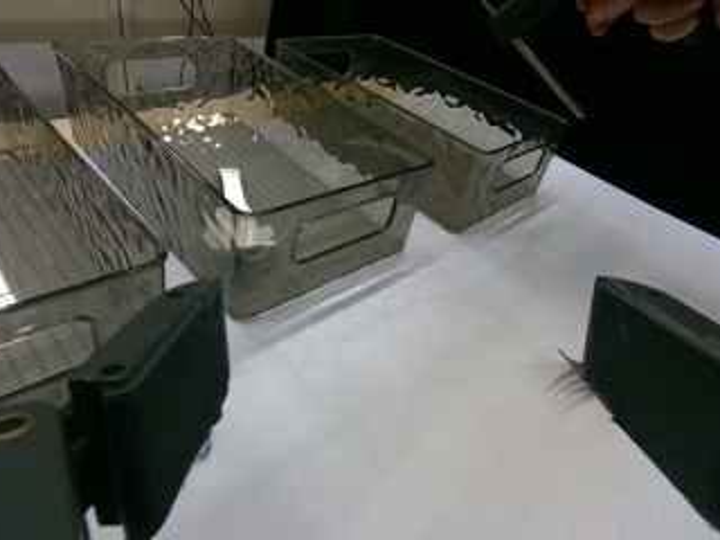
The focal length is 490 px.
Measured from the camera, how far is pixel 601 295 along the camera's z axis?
0.092m

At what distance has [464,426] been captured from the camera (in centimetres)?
26.3

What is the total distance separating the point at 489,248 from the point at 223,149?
0.819ft

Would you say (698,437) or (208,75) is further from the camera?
(208,75)

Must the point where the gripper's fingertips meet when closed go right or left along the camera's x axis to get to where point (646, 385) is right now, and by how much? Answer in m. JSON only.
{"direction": "right", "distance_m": 0.037}

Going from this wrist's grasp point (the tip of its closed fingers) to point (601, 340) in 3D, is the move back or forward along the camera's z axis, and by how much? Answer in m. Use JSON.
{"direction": "back", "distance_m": 0.021}

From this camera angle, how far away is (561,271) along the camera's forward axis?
15.72 inches

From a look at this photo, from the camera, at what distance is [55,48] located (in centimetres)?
36.7

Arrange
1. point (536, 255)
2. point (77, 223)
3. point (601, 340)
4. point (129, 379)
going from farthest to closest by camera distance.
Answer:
point (536, 255) > point (77, 223) > point (601, 340) > point (129, 379)

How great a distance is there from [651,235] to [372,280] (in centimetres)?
31.9

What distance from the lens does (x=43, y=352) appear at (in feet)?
0.803

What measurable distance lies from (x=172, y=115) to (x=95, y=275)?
0.728ft

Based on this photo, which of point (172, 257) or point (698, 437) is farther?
point (172, 257)

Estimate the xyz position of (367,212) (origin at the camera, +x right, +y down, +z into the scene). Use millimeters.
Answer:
(7, -46, 391)

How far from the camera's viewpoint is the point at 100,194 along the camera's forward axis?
24.4 cm

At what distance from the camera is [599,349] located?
93mm

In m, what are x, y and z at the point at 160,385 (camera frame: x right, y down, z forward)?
(-0.028, 0.016, 0.069)

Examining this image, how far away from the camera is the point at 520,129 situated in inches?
19.25

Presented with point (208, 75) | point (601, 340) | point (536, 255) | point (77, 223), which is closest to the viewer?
point (601, 340)

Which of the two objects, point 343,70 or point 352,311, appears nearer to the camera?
point 352,311

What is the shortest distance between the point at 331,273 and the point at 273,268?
0.178 feet

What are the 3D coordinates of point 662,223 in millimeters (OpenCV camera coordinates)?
(321, -49, 509)

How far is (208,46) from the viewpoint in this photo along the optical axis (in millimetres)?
445

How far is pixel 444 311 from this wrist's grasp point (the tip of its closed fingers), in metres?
0.225

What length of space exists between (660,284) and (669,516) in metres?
0.228

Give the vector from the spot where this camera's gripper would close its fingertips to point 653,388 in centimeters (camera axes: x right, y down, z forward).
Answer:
(3.7, 1.2, -3.4)

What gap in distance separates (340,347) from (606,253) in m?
0.284
